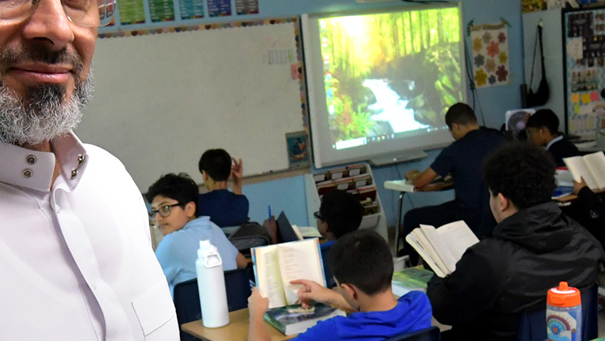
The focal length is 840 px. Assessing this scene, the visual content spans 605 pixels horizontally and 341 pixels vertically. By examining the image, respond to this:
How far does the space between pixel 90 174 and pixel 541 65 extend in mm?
7023

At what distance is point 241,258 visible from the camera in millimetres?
3735

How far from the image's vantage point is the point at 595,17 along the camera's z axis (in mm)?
7496

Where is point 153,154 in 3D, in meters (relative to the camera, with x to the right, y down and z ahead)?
(-1.08, -0.11, 6.05)

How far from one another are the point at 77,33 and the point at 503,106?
710cm

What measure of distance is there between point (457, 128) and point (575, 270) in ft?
9.65

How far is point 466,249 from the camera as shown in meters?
3.02

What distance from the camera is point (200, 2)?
6.25 m

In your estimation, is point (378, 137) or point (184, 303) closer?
point (184, 303)

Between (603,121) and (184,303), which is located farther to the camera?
(603,121)

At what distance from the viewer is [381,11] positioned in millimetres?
6981

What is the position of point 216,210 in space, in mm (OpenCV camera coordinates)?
(-463, 216, 4441)

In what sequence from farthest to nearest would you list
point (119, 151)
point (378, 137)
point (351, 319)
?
point (378, 137) > point (119, 151) > point (351, 319)

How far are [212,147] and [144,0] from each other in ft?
3.78

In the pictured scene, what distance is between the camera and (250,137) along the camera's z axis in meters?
6.45

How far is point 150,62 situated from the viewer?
19.7 ft

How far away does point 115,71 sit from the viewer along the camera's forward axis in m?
5.89

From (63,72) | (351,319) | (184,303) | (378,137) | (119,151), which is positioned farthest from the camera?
(378,137)

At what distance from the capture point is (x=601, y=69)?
7.60m

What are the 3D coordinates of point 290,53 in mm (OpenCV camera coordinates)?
(-105, -886, 6595)

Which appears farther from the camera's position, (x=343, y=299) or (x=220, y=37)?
(x=220, y=37)

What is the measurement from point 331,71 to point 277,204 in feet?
3.72

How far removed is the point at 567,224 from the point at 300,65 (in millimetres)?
3960
